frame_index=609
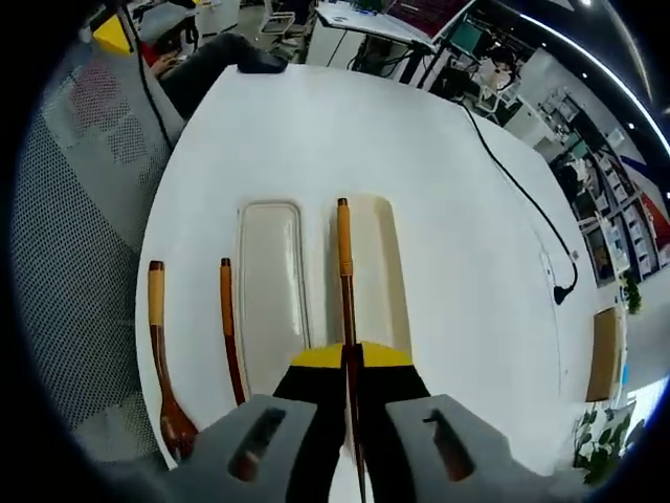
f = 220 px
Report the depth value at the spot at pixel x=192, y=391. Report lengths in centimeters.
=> Approx. 11.0cm.
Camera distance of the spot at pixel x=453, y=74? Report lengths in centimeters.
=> Approx. 157.5cm.
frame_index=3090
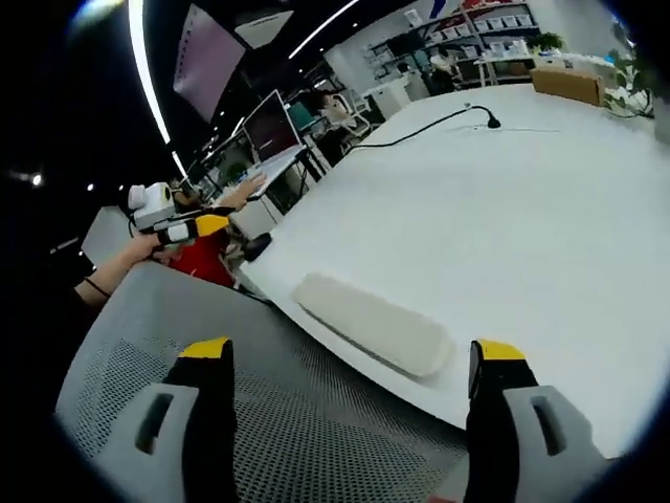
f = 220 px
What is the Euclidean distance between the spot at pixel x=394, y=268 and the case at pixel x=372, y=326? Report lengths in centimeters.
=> Approx. 8.5cm.
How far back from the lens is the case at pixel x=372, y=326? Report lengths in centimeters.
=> Approx. 24.8cm.
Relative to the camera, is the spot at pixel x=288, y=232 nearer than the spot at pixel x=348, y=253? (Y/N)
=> N.
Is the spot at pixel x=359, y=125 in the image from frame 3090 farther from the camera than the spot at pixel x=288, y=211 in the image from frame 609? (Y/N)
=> Y.
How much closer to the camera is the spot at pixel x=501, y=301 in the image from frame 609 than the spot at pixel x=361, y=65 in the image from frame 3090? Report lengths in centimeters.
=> 393.6cm.
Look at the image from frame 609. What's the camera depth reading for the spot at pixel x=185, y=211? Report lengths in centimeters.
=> Approx. 16.8cm.
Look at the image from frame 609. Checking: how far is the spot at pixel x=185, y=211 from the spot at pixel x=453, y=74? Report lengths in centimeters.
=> Approx. 255.5cm.
